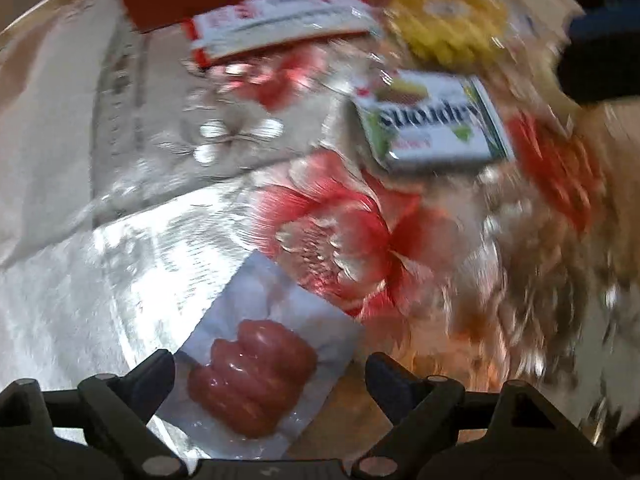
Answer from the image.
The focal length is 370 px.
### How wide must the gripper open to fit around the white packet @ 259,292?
The true width of the white packet @ 259,292 is 6.7 centimetres.

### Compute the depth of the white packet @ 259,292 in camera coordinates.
The camera is separated from the white packet @ 259,292 by 16.7 centimetres.

